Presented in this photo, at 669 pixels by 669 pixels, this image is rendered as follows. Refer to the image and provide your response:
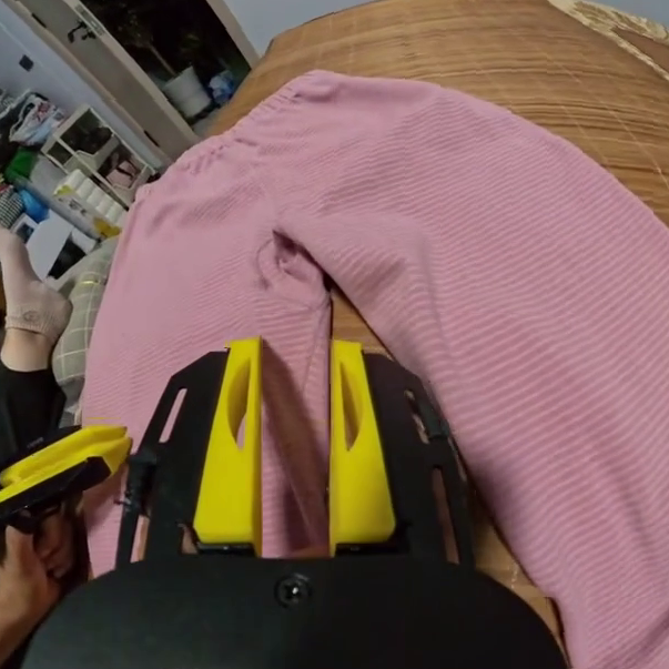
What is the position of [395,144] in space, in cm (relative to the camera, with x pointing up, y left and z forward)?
(17.0, -5.8, 25.0)

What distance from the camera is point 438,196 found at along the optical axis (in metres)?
0.224

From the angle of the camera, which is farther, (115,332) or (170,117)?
(170,117)

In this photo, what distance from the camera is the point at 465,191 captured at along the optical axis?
219 millimetres

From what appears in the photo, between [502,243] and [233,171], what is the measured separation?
289mm

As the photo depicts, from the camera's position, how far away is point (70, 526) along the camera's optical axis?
0.621 ft

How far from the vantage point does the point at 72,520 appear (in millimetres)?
199

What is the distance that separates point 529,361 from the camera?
0.156 meters

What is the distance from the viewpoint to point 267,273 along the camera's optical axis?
22.7 cm

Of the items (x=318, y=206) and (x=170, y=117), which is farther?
(x=170, y=117)

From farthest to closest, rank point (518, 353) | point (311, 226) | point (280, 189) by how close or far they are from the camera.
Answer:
point (280, 189) > point (311, 226) > point (518, 353)

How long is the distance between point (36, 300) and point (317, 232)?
1.755 ft

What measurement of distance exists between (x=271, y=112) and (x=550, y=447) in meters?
0.462

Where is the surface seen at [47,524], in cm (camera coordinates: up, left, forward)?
(-16.2, 24.4, 15.8)

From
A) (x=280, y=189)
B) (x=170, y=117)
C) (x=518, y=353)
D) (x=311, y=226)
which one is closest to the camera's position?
(x=518, y=353)

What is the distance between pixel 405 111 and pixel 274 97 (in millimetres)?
210

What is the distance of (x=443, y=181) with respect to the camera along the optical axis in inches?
9.02

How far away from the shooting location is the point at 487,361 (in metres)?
0.163

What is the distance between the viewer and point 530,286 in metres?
0.173

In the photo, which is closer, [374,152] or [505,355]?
[505,355]

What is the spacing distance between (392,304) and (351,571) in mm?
154

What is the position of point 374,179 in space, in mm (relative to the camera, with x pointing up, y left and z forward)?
(128, -35, 239)

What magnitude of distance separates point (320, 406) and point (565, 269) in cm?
18.1
